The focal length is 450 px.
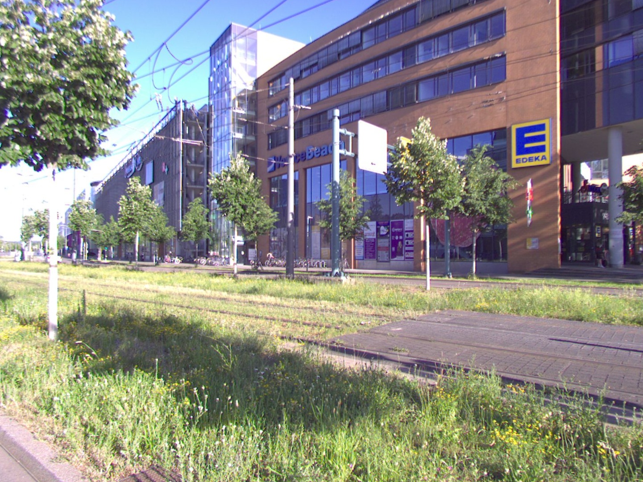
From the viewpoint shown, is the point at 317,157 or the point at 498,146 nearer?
the point at 498,146

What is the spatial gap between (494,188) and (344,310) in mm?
17214

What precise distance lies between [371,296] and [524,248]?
20438mm

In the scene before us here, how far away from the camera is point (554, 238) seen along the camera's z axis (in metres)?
30.0

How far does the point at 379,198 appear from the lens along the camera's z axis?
3997 centimetres

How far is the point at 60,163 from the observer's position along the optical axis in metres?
6.28

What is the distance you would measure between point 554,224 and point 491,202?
7.26 m

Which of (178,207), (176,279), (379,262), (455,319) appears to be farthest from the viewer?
(178,207)

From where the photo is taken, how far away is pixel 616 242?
99.0 ft

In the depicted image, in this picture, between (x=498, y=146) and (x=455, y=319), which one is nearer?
(x=455, y=319)

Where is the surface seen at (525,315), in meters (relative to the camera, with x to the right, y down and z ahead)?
(5.17, 1.83, 11.38)

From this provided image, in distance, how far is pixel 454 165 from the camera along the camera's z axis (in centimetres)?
1590

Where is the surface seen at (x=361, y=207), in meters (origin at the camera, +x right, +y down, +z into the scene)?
(3.04, -2.50, 34.20)

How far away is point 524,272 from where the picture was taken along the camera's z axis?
3121cm

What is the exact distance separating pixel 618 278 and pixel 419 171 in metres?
18.5

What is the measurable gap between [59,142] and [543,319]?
10.7 metres

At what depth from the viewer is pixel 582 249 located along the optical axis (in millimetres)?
33709

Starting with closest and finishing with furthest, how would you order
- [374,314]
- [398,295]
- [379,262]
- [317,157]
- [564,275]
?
1. [374,314]
2. [398,295]
3. [564,275]
4. [379,262]
5. [317,157]

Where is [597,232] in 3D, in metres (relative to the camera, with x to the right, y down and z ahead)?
(20.41, -0.60, 33.24)

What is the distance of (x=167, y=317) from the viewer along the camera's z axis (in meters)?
11.6

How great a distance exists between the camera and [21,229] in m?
53.6

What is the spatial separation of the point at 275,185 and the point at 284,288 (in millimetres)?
38355
